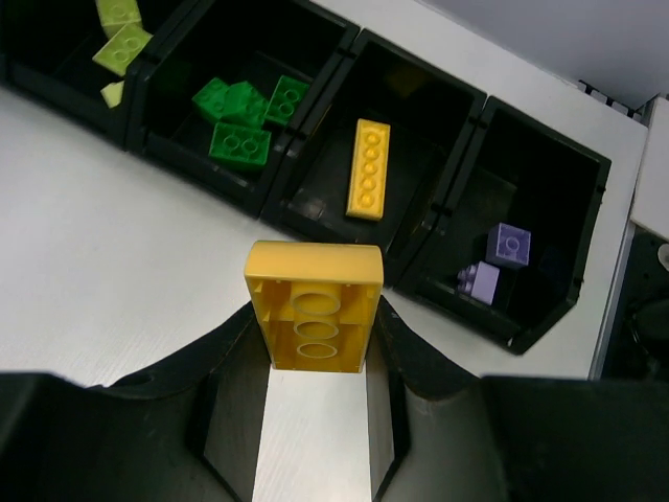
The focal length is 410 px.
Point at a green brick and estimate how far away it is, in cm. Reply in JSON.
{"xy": [289, 93], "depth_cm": 37.0}
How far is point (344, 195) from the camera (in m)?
0.371
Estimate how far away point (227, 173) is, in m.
0.317
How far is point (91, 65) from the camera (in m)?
0.364
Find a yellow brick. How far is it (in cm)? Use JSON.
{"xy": [315, 292], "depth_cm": 9.4}
